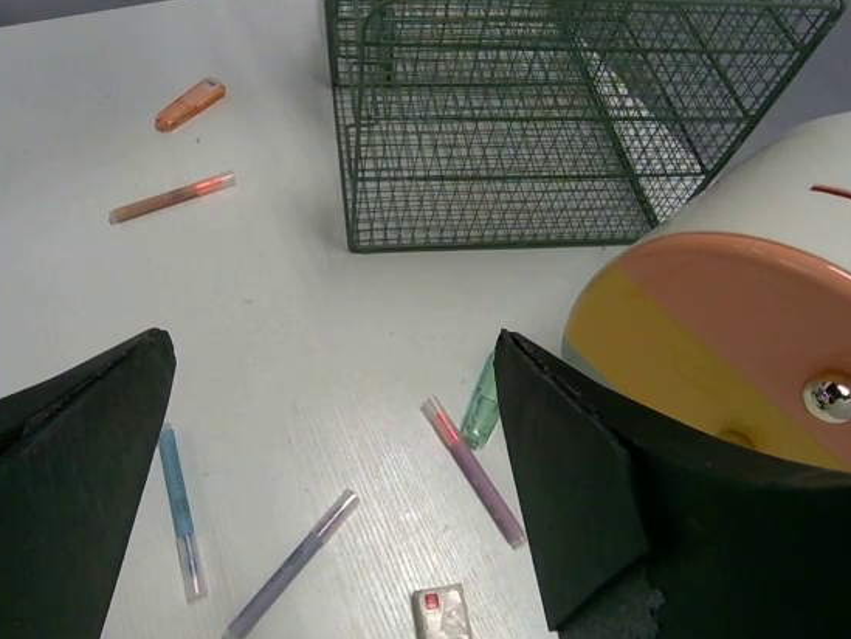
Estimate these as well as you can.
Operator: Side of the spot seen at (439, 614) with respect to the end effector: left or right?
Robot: Right.
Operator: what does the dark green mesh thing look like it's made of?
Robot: It looks like it's made of coated metal wire.
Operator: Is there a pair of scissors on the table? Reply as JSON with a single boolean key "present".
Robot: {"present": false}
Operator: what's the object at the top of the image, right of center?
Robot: a green wire basket
